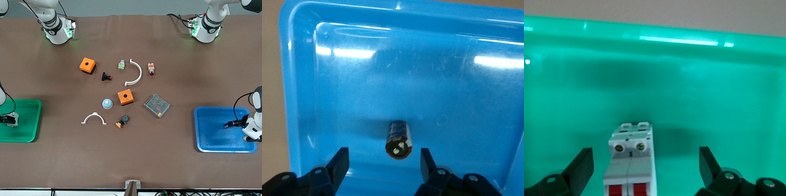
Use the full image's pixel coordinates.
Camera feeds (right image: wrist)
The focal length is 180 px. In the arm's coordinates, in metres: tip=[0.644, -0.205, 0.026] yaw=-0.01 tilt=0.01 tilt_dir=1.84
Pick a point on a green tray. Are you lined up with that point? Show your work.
Green tray: at (741, 93)
Where the gripper would land: (646, 150)
Gap right in the picture ~ 0.099 m
Gap up in the picture ~ 0.046 m
Picture right, in the arm's axes = (cos(yaw), sin(yaw)) = (cos(-0.01), sin(-0.01)) = (1.000, -0.010)
Picture up, in the arm's axes = (-sin(yaw), cos(yaw)) = (0.010, 1.000)
Move = gap right * picture right + gap up * picture up = 0.099 * (1.000, -0.010) + 0.046 * (0.010, 1.000) = (0.099, 0.045) m
Target = tip + move = (0.644, -0.205) + (0.099, 0.045) = (0.743, -0.160) m
Distance to move = sqrt(0.099**2 + 0.045**2) = 0.109 m
Lined up (within 0.02 m)? 0.109 >= 0.02, so no
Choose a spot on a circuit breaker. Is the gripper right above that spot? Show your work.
Circuit breaker: at (630, 159)
Where the gripper would land: (646, 150)
Gap right in the picture ~ -0.013 m
Gap up in the picture ~ -0.001 m
Picture right, in the arm's axes = (cos(yaw), sin(yaw)) = (cos(-0.01), sin(-0.01)) = (1.000, -0.010)
Picture up, in the arm's axes = (-sin(yaw), cos(yaw)) = (0.010, 1.000)
Move = gap right * picture right + gap up * picture up = -0.013 * (1.000, -0.010) + (-0.001) * (0.010, 1.000) = (-0.013, -0.001) m
Target = tip + move = (0.644, -0.205) + (-0.013, -0.001) = (0.631, -0.206) m
Distance to move = sqrt((-0.013)**2 + (-0.001)**2) = 0.013 m
Lined up (within 0.02 m)? 0.013 < 0.02, so yes
